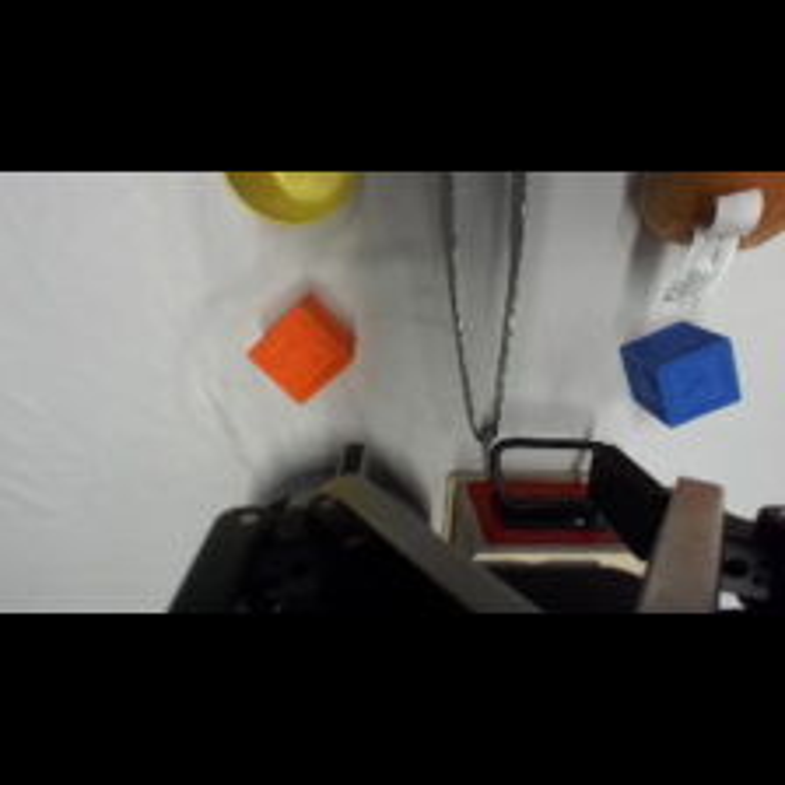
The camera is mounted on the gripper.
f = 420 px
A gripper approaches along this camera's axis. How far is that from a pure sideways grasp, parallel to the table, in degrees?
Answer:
69
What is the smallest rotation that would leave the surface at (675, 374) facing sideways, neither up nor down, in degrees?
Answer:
88
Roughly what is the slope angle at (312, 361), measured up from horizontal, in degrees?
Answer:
3
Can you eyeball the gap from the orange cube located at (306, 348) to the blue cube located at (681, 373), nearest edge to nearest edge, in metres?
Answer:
0.23
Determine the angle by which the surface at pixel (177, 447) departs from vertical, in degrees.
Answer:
90
